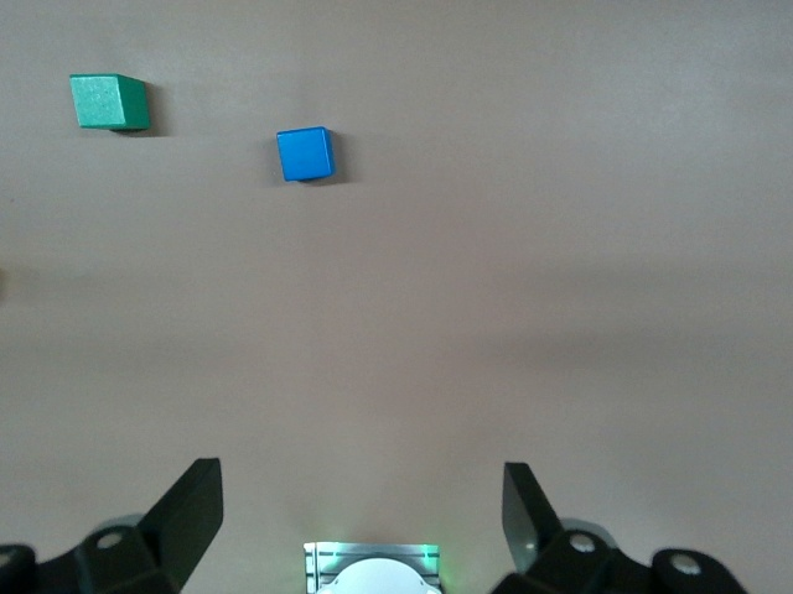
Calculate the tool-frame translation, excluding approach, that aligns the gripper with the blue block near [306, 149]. 8.1 centimeters to the left and 17.4 centimeters up
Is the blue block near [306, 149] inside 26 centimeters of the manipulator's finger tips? no
